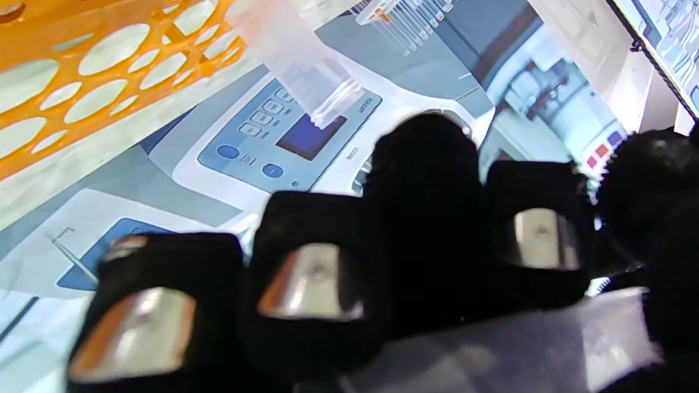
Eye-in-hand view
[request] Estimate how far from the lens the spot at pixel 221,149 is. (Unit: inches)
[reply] about 27.5 in
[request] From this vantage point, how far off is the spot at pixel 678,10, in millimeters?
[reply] about 1736 mm
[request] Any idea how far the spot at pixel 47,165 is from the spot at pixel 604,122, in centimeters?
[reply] about 133.2 cm
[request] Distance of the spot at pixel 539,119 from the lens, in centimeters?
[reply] about 121.4 cm
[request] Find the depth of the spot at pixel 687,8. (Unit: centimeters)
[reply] about 183.4 cm
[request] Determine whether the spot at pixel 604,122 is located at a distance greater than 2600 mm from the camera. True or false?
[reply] false
